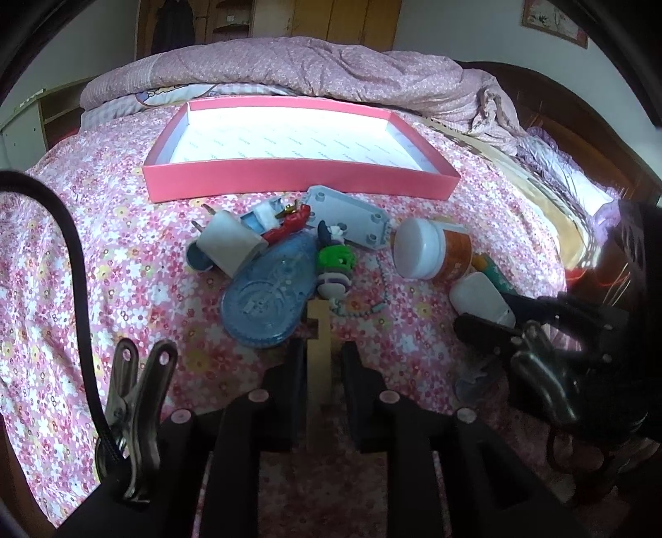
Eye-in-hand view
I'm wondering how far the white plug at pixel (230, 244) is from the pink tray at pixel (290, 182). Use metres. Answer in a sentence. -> distance from the pink tray at pixel (290, 182) to the white plug at pixel (230, 244) is roughly 0.083 m
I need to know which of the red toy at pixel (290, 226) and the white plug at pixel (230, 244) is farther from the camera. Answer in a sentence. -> Of the red toy at pixel (290, 226) and the white plug at pixel (230, 244), the camera is farther from the red toy.
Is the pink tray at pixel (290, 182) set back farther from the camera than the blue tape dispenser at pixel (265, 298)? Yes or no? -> Yes.
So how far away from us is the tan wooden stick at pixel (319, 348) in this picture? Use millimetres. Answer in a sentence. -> The tan wooden stick at pixel (319, 348) lies at roughly 117 mm from the camera.
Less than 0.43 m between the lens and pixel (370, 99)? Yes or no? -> No.
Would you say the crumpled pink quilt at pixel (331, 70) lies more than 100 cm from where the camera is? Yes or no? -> No.
